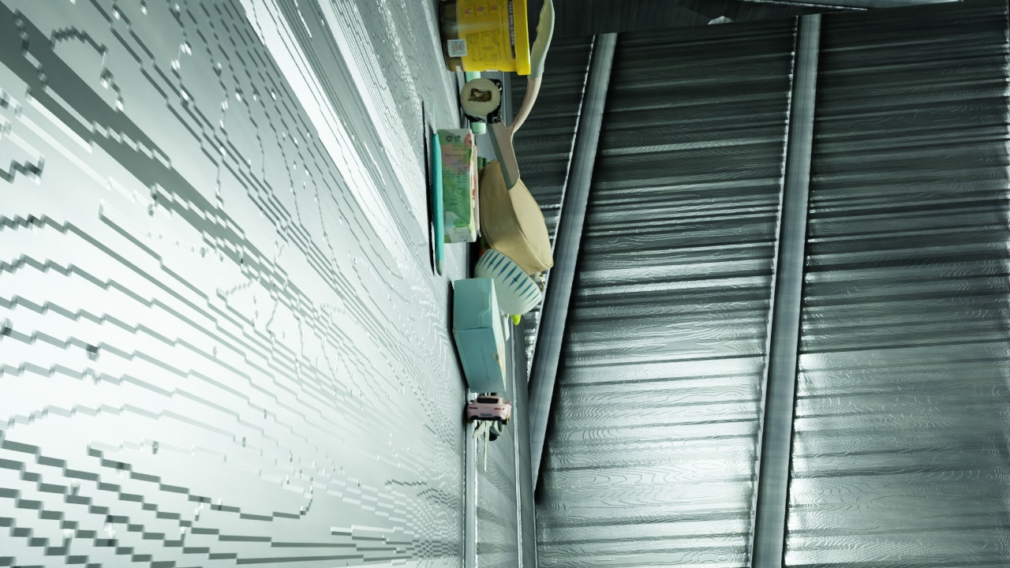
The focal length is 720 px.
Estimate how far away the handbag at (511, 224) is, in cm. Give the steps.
Edges: (497, 160), (527, 274)
Physical size across the view ≈ 19.4 cm
Apparent size = √((527 - 497)² + (274 - 160)²) = 118 px
Distance = focal length · physical size / apparent size = 720 · 19.4 / 118 = 118.4 cm
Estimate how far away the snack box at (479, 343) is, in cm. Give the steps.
Edges: (472, 278), (484, 393)
Physical size across the view ≈ 14.9 cm
Apparent size = √((484 - 472)² + (393 - 278)²) = 116 px
Distance = focal length · physical size / apparent size = 720 · 14.9 / 116 = 92.5 cm
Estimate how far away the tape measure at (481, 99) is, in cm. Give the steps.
Edges: (480, 77), (480, 121)
Physical size across the view ≈ 6.7 cm
Apparent size = 121 - 77 = 44 px
Distance = focal length · physical size / apparent size = 720 · 6.7 / 44 = 109.6 cm
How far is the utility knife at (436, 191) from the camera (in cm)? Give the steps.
Edges: (436, 131), (439, 275)
Physical size across the view ≈ 15.1 cm
Apparent size = √((439 - 436)² + (275 - 131)²) = 144 px
Distance = focal length · physical size / apparent size = 720 · 15.1 / 144 = 75.5 cm
